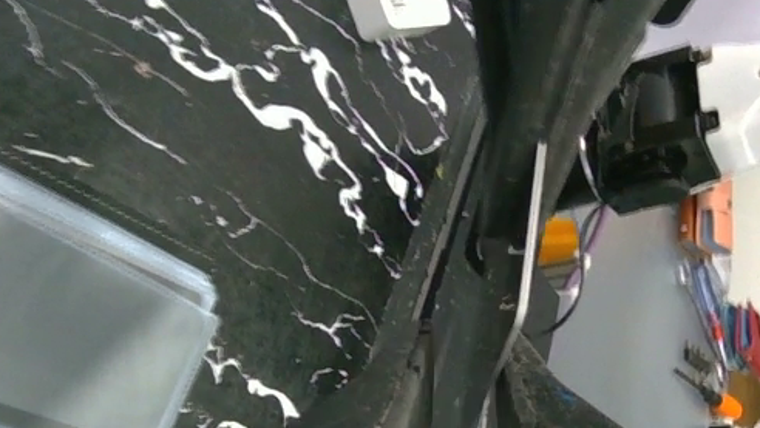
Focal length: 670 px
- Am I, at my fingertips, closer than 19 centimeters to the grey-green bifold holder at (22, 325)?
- yes
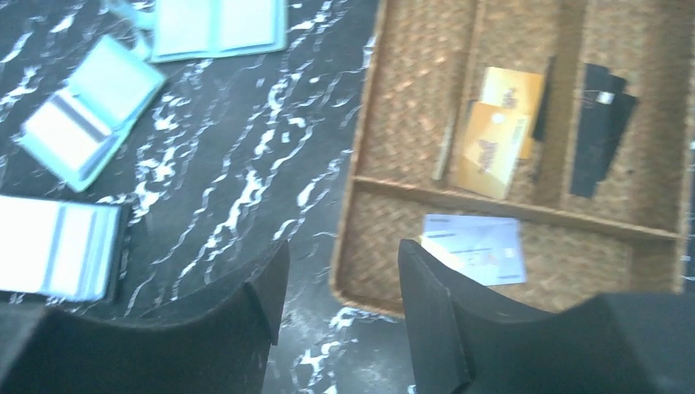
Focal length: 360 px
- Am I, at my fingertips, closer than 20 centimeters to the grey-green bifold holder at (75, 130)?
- no
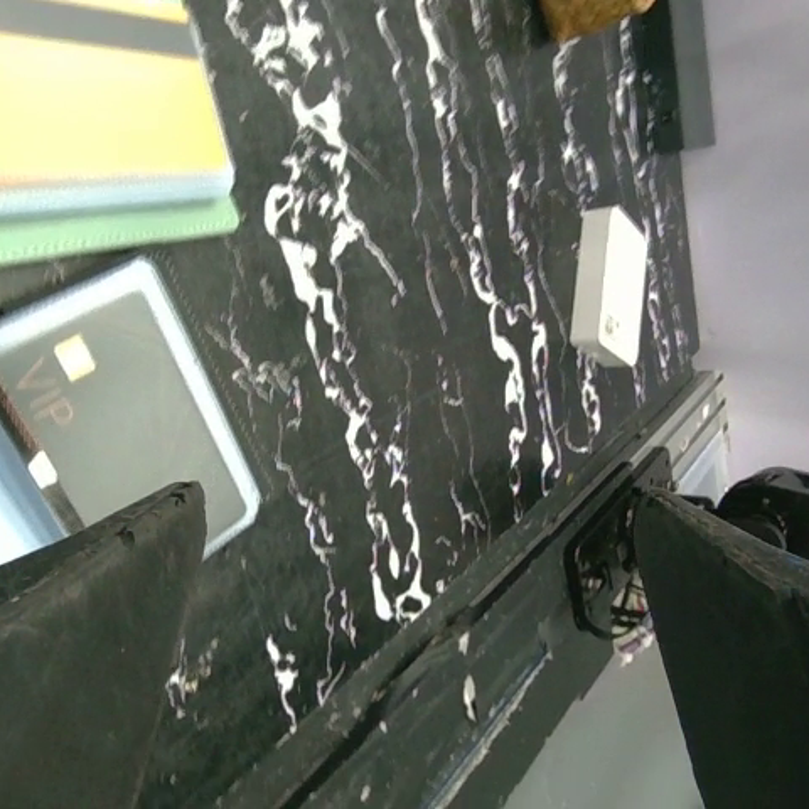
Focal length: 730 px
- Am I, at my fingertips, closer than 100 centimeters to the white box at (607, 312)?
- yes
